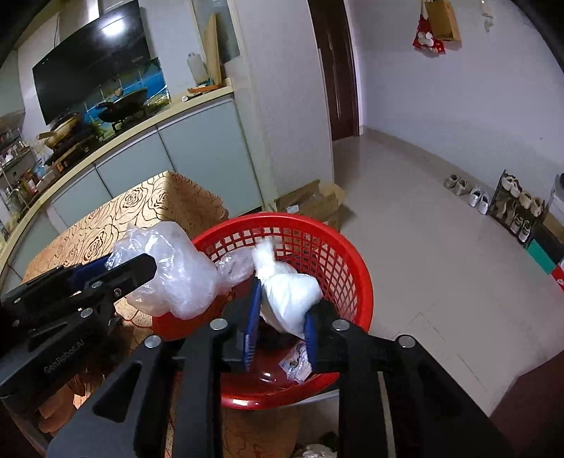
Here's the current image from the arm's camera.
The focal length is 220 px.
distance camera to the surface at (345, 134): 199.9 centimeters
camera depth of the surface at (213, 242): 25.0 centimeters
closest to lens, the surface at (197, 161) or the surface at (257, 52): the surface at (257, 52)
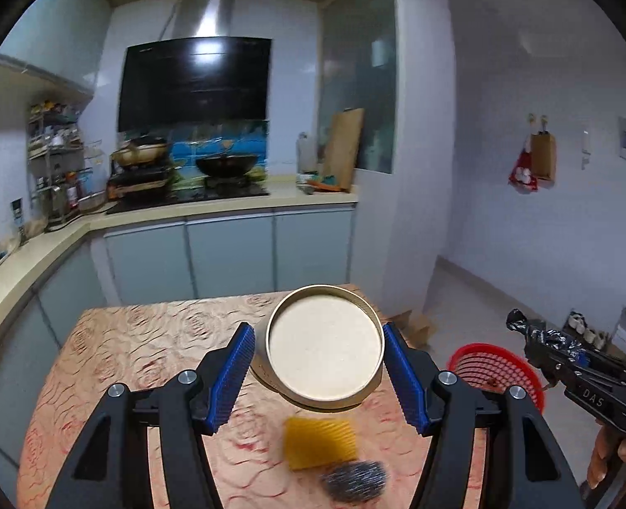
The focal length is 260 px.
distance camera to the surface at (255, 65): 111.1 centimeters
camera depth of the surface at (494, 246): 176.5 centimeters
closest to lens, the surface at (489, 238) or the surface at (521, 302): the surface at (521, 302)
